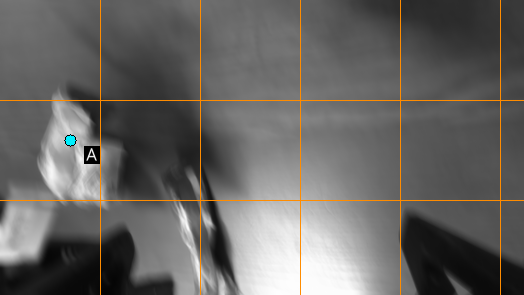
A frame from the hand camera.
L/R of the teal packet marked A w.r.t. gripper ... Left.
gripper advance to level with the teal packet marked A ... 21.3 cm.
